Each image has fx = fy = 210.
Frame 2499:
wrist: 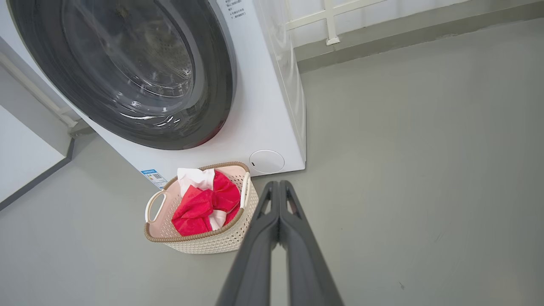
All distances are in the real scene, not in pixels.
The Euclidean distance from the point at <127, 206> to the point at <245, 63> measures 33.3 in.
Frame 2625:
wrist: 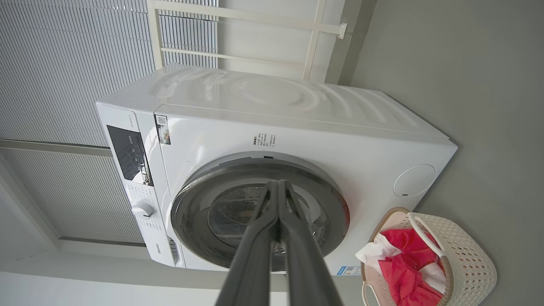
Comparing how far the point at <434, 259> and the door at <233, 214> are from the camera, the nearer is the point at <434, 259>.
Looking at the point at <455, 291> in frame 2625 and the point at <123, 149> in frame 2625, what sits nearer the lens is the point at <455, 291> in frame 2625.
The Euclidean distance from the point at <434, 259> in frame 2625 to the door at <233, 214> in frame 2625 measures 20.4 in.
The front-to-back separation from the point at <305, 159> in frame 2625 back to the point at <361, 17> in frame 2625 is 19.5 in.
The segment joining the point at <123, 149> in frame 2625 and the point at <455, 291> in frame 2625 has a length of 28.4 in.
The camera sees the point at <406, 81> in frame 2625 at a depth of 28.5 in.
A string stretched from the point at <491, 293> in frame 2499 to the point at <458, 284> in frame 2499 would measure 2.1 in.
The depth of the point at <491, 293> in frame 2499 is 14.1 in.
